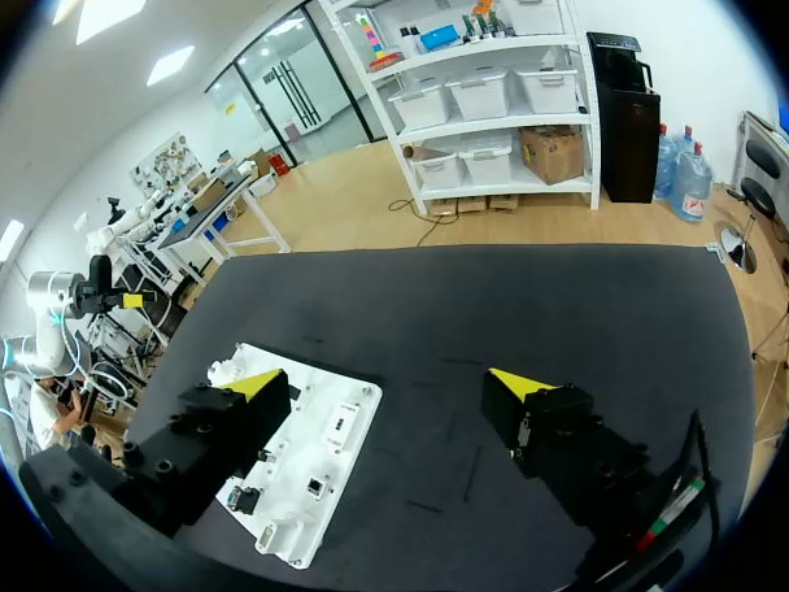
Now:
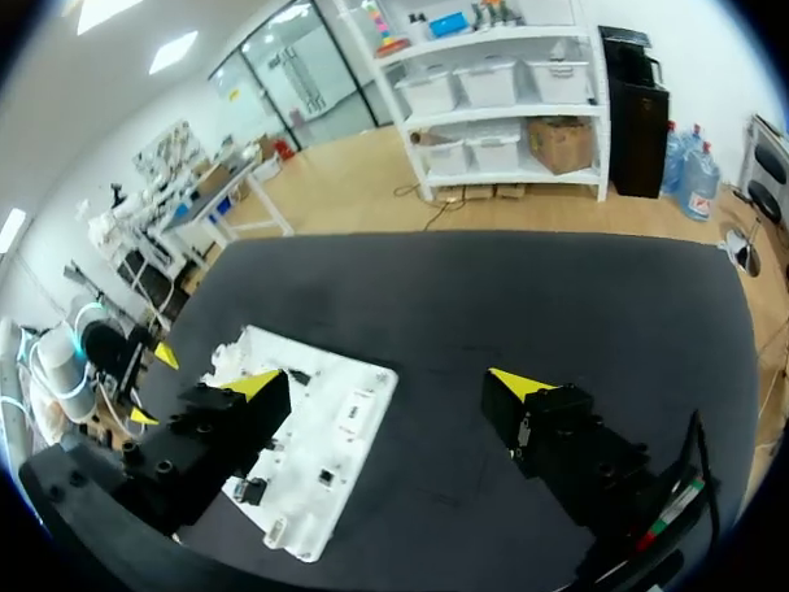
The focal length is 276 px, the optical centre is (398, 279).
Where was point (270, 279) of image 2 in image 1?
[264, 296]
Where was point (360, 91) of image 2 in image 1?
[354, 105]
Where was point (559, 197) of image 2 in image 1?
[553, 207]
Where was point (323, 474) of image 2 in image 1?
[312, 484]
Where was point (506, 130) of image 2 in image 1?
[499, 142]
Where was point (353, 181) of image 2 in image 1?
[348, 196]
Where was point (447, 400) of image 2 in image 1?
[431, 413]
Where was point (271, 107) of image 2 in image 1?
[267, 121]
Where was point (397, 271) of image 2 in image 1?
[385, 288]
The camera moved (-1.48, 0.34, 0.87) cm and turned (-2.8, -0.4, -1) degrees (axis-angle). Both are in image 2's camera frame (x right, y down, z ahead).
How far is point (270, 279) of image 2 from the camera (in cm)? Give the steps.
Match in image 1: (264, 296)
Lens distortion: too large to triangulate
Estimated depth ≈ 49.9 cm
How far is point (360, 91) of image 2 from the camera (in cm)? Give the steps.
Match in image 1: (354, 105)
Lens distortion: too large to triangulate
Estimated depth ≈ 255.2 cm
